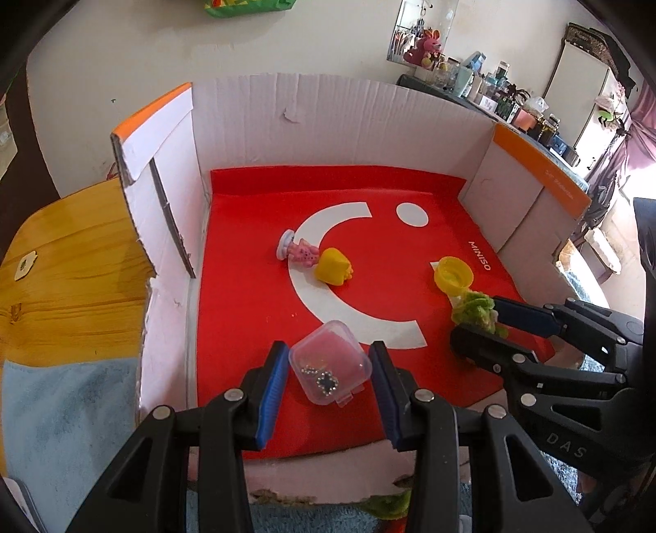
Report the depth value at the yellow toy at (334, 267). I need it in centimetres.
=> 15.3 cm
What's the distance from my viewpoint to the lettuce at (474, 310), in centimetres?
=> 12.8 cm
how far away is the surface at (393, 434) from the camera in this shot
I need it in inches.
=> 2.7 in
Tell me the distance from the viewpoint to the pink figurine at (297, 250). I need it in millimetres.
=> 156 mm
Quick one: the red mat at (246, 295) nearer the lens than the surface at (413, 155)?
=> yes
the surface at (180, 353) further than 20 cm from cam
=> no
